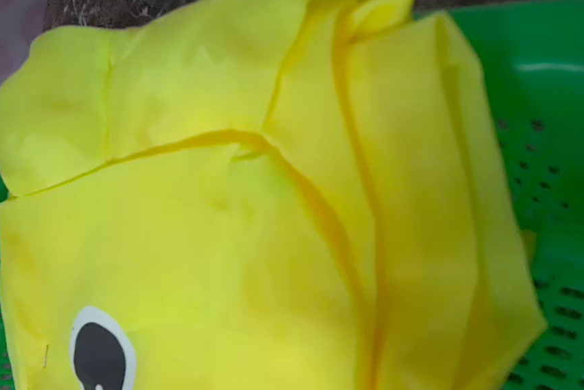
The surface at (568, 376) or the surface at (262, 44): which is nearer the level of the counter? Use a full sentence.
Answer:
The one that's lower is the surface at (568, 376).
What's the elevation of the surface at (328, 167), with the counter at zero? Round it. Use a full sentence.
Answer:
The surface at (328, 167) is 10 cm above the counter.
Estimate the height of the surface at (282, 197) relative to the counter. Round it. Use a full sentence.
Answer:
Measured up from the counter, the surface at (282, 197) is at 11 cm.
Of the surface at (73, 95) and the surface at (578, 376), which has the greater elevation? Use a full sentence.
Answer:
Of the surface at (73, 95) and the surface at (578, 376), the surface at (73, 95) is higher.
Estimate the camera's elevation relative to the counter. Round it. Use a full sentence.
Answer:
The lens's height over the counter is 19 cm.
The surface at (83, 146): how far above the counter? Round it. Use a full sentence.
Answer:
The surface at (83, 146) is 10 cm above the counter.
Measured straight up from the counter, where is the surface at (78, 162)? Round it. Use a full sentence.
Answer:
Measured up from the counter, the surface at (78, 162) is at 10 cm.
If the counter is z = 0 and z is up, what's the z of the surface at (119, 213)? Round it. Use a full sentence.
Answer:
Relative to the counter, the height of the surface at (119, 213) is 9 cm.
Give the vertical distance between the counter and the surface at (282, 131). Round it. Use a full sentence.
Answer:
The surface at (282, 131) is 11 cm above the counter.
